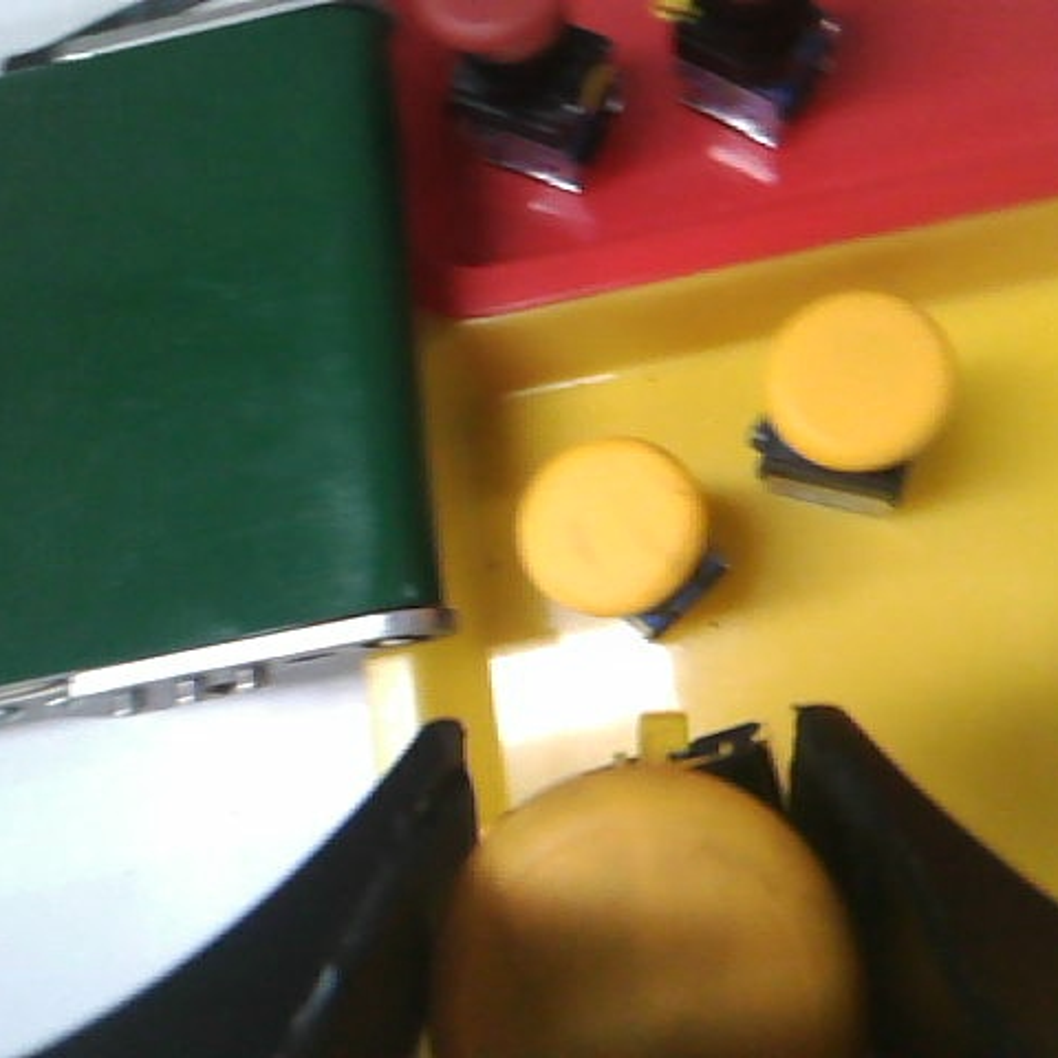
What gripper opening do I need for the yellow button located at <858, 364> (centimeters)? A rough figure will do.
Best guess: 4 centimeters.
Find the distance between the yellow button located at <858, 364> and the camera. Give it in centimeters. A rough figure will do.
Its depth is about 22 centimeters.
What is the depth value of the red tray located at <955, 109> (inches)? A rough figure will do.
Estimated at 12 inches.
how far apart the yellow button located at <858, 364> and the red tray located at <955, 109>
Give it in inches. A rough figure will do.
I'd say 5 inches.
